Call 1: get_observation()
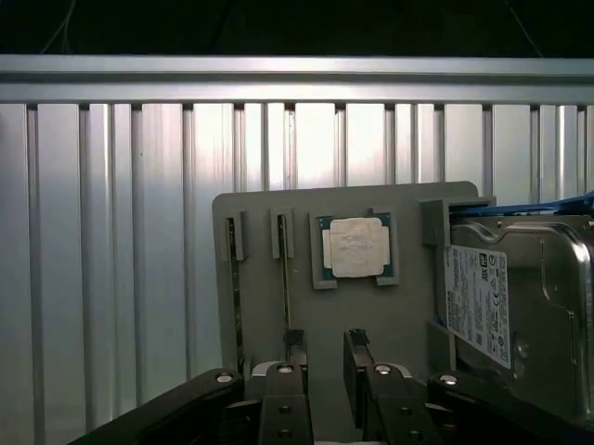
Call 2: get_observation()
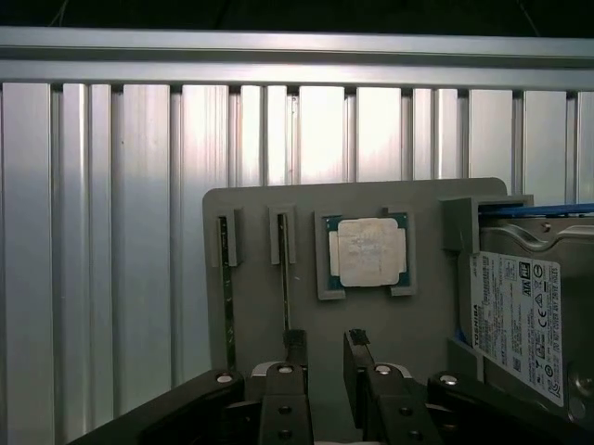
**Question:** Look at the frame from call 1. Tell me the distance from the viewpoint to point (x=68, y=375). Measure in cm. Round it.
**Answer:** Looks like 28 cm.

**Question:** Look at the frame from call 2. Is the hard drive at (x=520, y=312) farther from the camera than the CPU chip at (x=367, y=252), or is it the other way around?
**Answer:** The more distant is the CPU chip.

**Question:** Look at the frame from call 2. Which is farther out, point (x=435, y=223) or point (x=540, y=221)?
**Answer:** Point (x=435, y=223), it's more distant.

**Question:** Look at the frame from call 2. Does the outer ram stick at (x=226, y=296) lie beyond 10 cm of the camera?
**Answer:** yes

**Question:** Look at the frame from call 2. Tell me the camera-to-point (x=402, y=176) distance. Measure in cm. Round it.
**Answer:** The depth is 25 cm.

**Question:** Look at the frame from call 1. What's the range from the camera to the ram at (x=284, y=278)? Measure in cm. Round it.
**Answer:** 27 cm, roughly.

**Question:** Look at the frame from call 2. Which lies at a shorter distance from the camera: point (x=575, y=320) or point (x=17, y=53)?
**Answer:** Point (x=575, y=320) is the nearer one.

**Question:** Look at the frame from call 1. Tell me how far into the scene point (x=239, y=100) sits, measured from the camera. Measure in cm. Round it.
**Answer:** 29 cm, roughly.

